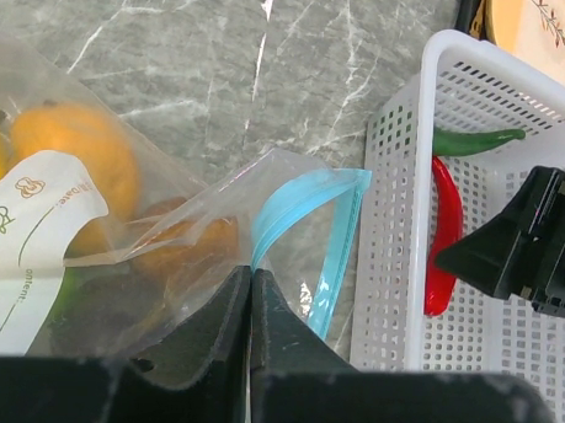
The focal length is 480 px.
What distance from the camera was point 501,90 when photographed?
418 millimetres

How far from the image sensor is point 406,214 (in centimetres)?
34.0

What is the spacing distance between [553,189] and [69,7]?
13.73 inches

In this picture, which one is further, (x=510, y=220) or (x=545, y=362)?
(x=545, y=362)

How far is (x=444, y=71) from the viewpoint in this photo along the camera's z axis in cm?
39.1

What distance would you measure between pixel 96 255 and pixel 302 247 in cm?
16.7

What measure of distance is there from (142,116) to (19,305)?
159 millimetres

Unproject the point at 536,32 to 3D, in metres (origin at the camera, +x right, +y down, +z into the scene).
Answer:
(0.320, -0.226, 0.613)

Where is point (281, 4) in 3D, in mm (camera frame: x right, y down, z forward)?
(-1, -175, 409)

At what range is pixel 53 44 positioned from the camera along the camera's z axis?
0.31 meters

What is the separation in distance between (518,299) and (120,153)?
41.9cm

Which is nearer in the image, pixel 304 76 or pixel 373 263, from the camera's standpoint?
pixel 373 263

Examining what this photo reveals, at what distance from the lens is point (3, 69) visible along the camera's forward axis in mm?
287

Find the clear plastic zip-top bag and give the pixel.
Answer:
[128,257]

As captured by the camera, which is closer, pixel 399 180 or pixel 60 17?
pixel 60 17

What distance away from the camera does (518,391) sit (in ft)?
0.11

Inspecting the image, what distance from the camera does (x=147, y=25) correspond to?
0.34 m

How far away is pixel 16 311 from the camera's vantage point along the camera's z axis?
0.729 ft
